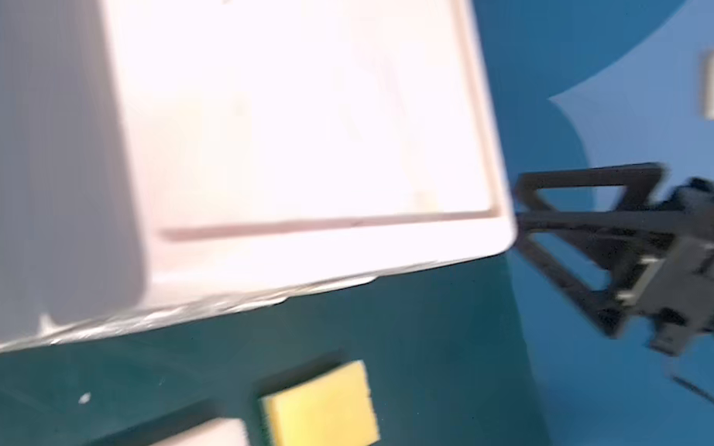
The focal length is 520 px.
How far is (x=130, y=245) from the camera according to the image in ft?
0.384

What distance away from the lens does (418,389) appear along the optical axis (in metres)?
0.565

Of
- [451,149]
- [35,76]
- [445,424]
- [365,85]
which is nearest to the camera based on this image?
[35,76]

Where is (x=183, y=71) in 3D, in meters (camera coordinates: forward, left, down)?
(0.132, 0.046, -0.037)

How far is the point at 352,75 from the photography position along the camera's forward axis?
0.191m

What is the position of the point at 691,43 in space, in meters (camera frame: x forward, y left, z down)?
(0.699, -0.343, -0.177)

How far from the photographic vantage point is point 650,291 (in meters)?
0.316

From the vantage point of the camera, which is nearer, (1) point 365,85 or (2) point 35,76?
(2) point 35,76

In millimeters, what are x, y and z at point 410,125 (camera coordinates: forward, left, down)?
(214, -17, -34)

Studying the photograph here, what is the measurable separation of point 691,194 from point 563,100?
43.1 cm

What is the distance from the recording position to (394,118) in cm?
20.6

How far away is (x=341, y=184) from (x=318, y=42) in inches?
1.78

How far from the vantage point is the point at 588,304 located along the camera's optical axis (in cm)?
33.5

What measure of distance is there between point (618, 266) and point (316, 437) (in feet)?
0.766

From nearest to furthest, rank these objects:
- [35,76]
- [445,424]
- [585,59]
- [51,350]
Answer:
[35,76], [51,350], [445,424], [585,59]

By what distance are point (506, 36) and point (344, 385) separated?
0.534 m

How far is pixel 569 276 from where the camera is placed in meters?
0.339

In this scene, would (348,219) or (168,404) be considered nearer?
(348,219)

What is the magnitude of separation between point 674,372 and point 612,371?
0.061 metres

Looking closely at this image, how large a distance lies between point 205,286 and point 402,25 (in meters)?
0.141

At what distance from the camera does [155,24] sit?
12.9 centimetres

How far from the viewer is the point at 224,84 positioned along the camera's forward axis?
0.142m

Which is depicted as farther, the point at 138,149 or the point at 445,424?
the point at 445,424
